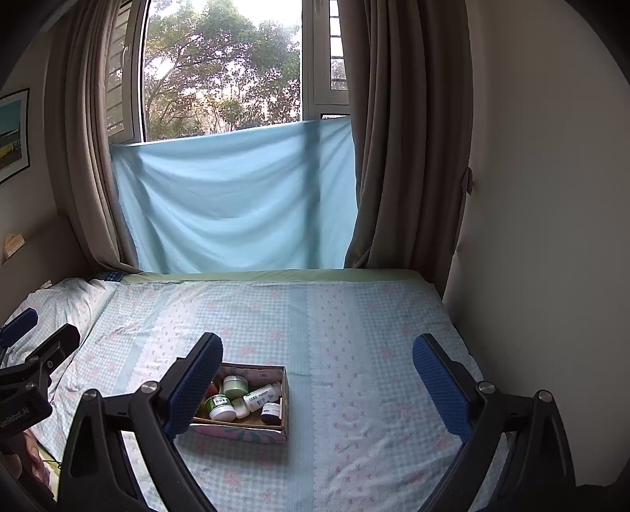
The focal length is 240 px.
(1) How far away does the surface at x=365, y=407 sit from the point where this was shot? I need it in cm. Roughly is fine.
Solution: approximately 55 cm
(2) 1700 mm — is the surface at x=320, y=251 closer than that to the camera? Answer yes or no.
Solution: yes
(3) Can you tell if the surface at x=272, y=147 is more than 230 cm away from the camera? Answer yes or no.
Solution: no
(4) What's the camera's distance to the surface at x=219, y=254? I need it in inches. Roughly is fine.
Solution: approximately 49 in
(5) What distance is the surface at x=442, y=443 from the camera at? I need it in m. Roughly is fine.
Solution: approximately 0.43 m
